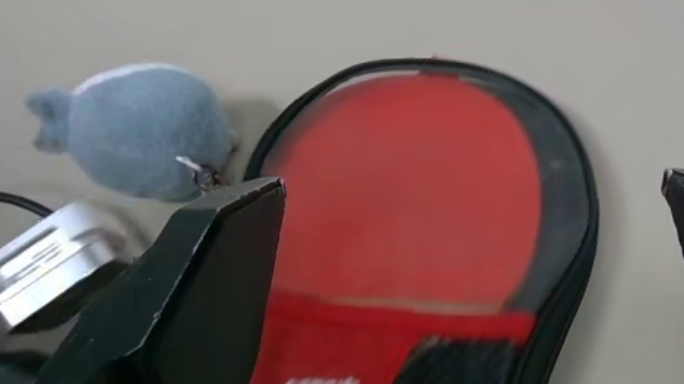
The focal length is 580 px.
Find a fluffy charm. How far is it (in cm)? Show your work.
Position in the image: (145, 129)
Endpoints: (119, 67), (144, 196)
Span in pixels = √((144 − 119)² + (196 − 67)²) = 131 px
Actual span ≈ 6.7 cm
Distance = focal length × actual span / span in pixels = 580 × 6.7 / 131 = 29.7 cm
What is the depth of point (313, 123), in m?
0.320
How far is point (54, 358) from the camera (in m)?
0.058
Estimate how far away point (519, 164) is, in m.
0.275
